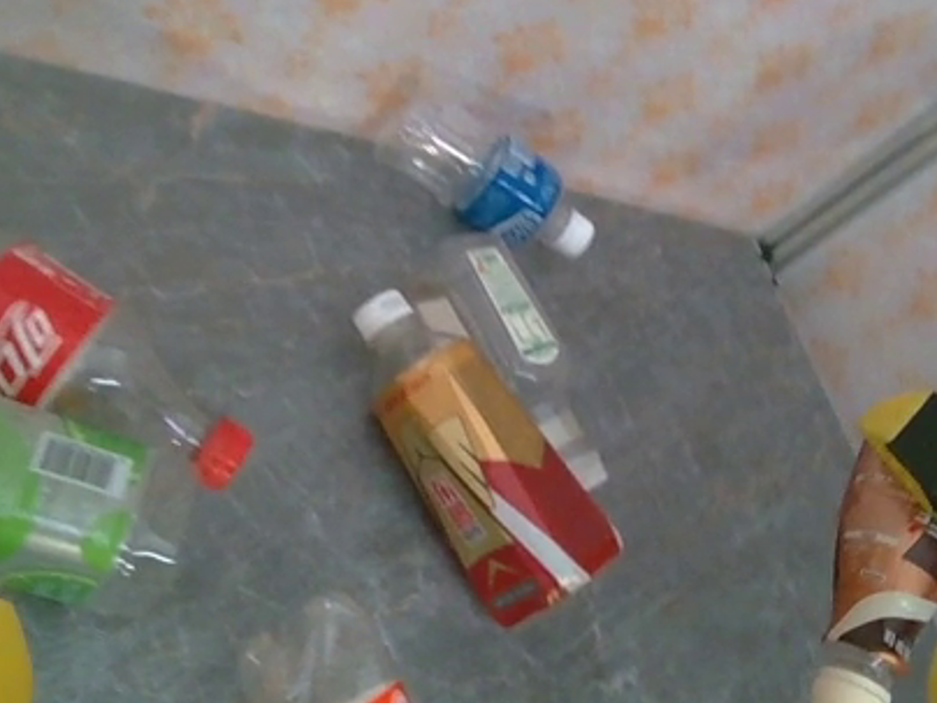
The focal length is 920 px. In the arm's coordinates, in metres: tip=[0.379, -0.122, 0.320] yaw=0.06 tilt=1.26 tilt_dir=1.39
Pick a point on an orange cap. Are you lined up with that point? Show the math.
Orange cap: at (228, 441)
Going straight down, the gripper lands: below the image
Gap right in the image ~ 0.051 m
Gap up in the image ~ 0.177 m
Image right, in the arm's axes = (cos(yaw), sin(yaw)) = (cos(0.06), sin(0.06)) = (0.998, 0.060)
Image up, in the arm's axes = (-sin(yaw), cos(yaw)) = (-0.060, 0.998)
Move = gap right * image right + gap up * image up = 0.051 * (0.998, 0.060) + 0.177 * (-0.060, 0.998) = (0.040, 0.180) m
Target = tip + move = (0.379, -0.122) + (0.040, 0.180) = (0.419, 0.058) m
Length of the move = sqrt(0.040**2 + 0.180**2) = 0.184 m
Lined up (within 0.02 m)? 0.184 >= 0.02, so no
